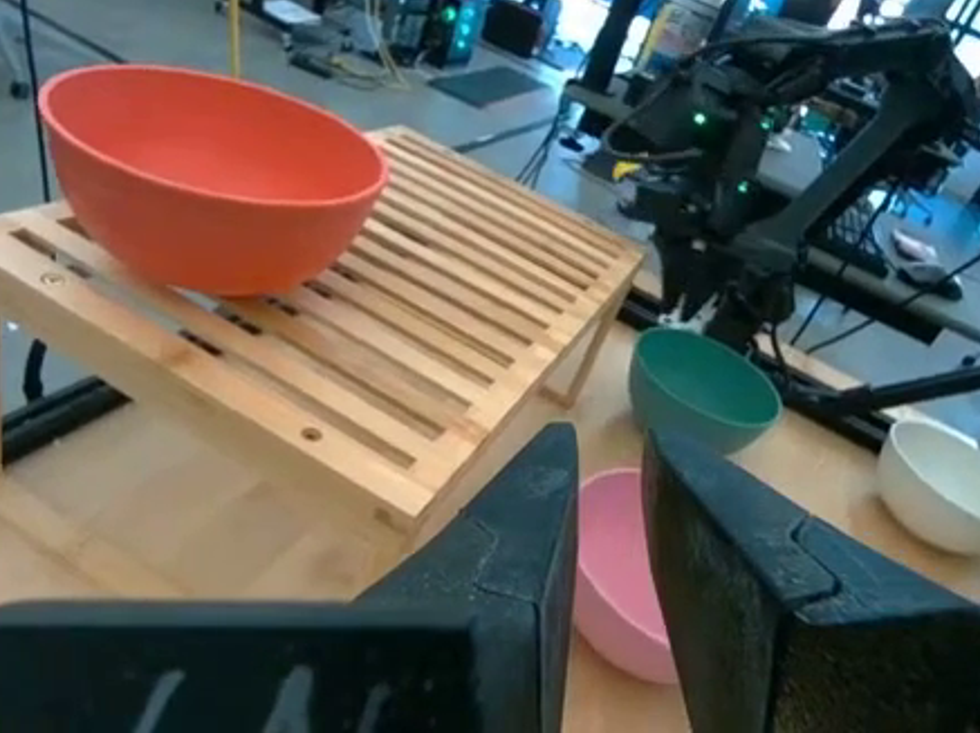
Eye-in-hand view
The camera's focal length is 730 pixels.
Prompt: Would the NumPy slice img[:, :img.shape[1] // 2] include the red bowl at x=267, y=173?
Response: yes

Prompt: If only the right half of the picture were kept, would the red bowl at x=267, y=173 be cropped out?
Response: yes

